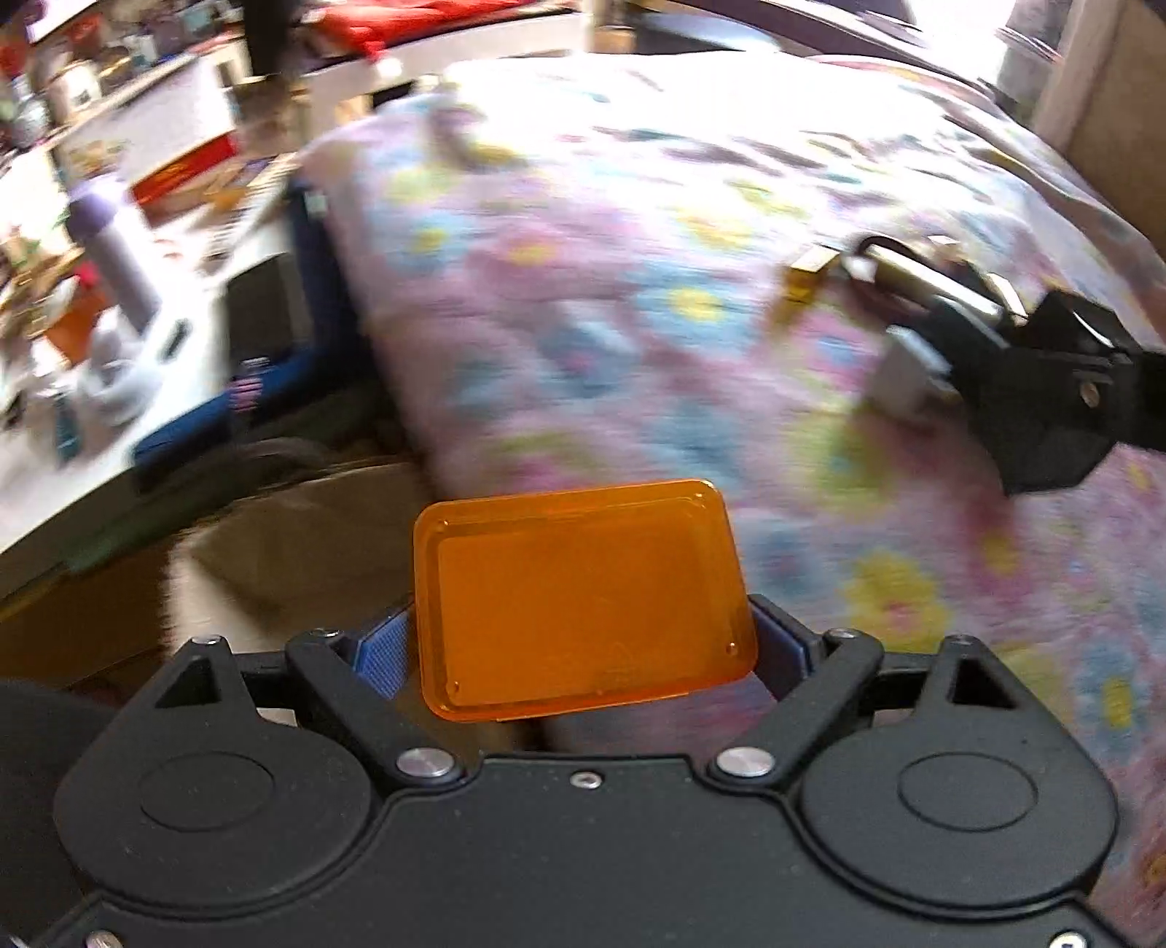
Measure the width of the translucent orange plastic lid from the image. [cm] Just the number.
5.3
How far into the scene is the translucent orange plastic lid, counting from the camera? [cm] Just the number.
12.4
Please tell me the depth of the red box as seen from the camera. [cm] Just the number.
51.2
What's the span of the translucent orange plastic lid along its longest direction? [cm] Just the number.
8.0
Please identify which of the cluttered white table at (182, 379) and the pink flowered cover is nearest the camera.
pink flowered cover
